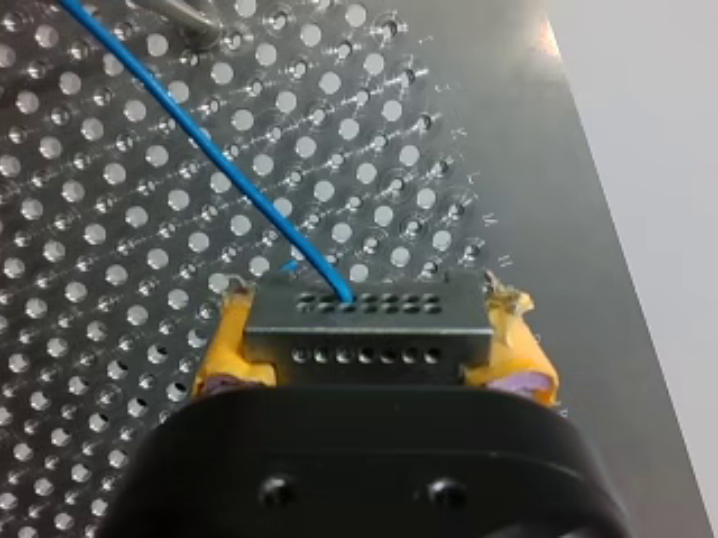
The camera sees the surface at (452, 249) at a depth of 33.1cm.
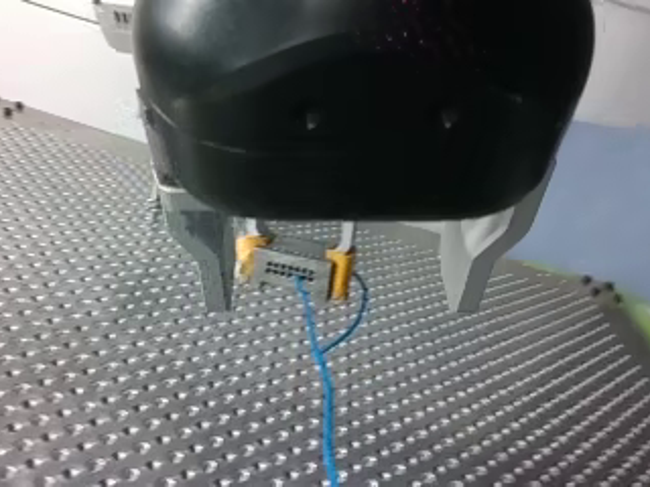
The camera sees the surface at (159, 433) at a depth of 36.5cm.
